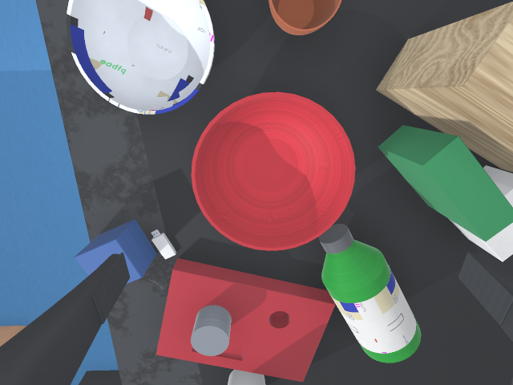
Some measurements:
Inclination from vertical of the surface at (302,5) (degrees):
90
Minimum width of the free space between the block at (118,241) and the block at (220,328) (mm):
24
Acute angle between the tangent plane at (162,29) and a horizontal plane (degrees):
0
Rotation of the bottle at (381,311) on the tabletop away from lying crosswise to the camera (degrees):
60
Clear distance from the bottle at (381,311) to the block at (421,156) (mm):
68
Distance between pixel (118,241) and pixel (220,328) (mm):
133
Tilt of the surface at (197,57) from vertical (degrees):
49
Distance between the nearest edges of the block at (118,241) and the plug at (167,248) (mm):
6
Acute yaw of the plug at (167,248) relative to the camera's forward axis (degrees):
25
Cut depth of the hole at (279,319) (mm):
18
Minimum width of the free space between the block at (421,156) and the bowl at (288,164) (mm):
39
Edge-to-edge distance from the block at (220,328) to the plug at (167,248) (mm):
7
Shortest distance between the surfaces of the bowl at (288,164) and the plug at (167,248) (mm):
78
